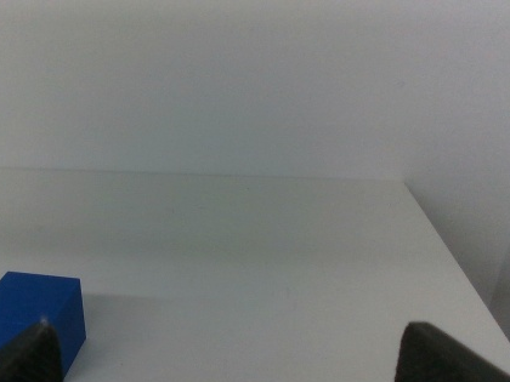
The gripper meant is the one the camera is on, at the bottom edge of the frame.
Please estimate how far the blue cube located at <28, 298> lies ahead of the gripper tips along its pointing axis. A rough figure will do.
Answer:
Around 0.20 m
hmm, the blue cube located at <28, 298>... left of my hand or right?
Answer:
Left
